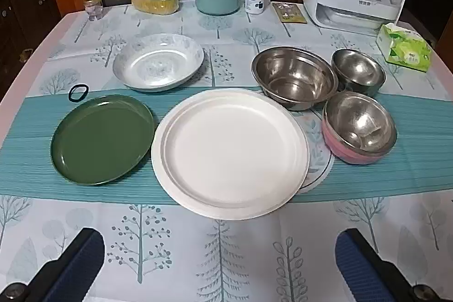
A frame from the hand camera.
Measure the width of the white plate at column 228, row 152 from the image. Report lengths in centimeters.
About 22.5 centimeters

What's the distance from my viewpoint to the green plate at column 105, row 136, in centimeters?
About 42.4 centimeters

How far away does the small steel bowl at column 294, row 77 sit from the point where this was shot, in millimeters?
About 502 millimeters

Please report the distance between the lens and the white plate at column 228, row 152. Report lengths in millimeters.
About 414 millimeters

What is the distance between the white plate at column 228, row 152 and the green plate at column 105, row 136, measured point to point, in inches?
About 7.7 inches

